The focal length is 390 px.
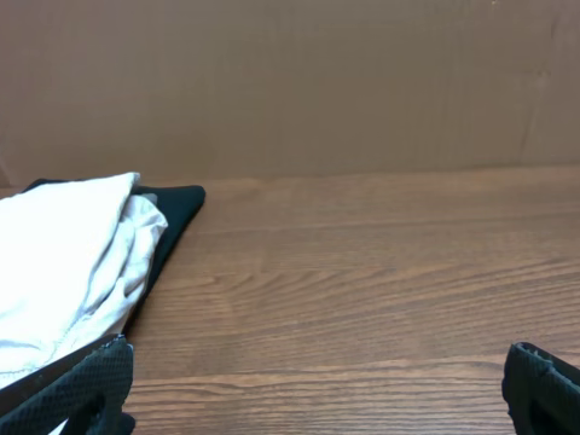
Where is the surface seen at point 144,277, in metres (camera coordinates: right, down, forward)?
(-0.124, 0.051, 0.347)

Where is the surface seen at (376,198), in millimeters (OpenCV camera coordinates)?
(122, -26, 543)

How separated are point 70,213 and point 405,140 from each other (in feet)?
1.497

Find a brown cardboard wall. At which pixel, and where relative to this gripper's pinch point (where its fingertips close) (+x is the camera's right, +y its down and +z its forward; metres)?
[355, 85], offset (0.088, -0.222, 0.458)

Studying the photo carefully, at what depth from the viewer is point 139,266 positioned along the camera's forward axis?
347mm

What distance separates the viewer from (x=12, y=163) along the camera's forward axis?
612mm

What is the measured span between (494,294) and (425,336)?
9.5 centimetres

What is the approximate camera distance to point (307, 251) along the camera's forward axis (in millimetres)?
438

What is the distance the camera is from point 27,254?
323 millimetres

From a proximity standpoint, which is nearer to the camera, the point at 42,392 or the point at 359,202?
the point at 42,392

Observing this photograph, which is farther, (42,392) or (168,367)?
(168,367)

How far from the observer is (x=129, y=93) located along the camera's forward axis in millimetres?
556

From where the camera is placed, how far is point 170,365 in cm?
31.1

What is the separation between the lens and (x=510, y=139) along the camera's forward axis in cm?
60.1

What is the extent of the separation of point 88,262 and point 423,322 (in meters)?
0.276

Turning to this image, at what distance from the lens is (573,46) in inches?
20.86

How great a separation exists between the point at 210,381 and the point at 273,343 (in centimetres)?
5.6
